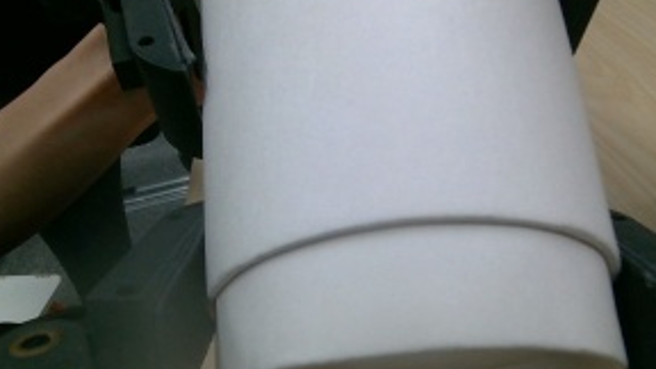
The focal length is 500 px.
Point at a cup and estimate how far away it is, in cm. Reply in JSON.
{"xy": [397, 156], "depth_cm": 5.7}
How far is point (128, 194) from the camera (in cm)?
141.6
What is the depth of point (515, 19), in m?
0.068
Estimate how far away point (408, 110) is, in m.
0.059
